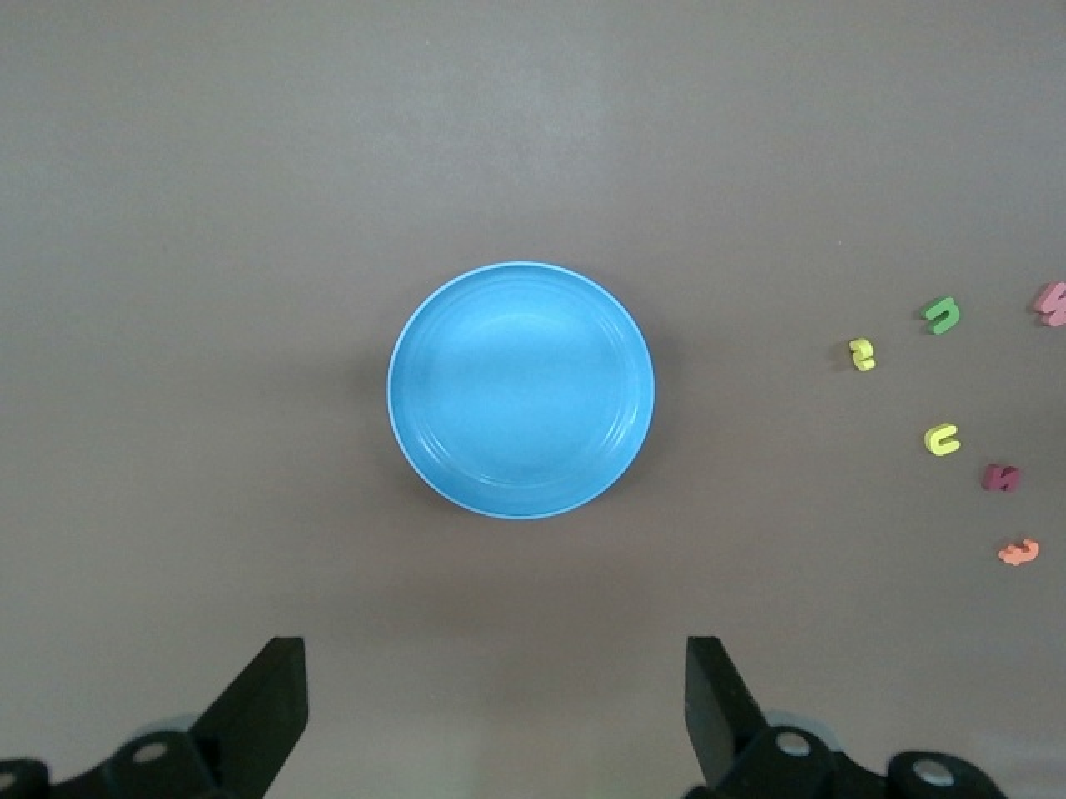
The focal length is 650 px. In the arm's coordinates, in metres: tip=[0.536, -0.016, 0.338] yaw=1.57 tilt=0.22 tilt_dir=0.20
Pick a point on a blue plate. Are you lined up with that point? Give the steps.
Blue plate: at (523, 382)
Going straight down, the gripper lands at: (503, 355)
Offset right in the picture ≈ 0.015 m
Offset up in the picture ≈ -0.021 m
Picture right, in the arm's axes = (cos(yaw), sin(yaw)) = (cos(1.57), sin(1.57)) = (0.001, 1.000)
Picture up, in the arm's axes = (-sin(yaw), cos(yaw)) = (-1.000, 0.001)
Move = offset right × picture right + offset up × picture up = 0.015 × (0.001, 1.000) + (-0.021) × (-1.000, 0.001) = (0.021, 0.015) m
Goal = tip + move = (0.536, -0.016) + (0.021, 0.015) = (0.557, -0.001) m
Distance to move = √(0.021² + 0.015²) = 0.026 m
Lined up (within 0.02 m)? 0.026 ≥ 0.02, so no
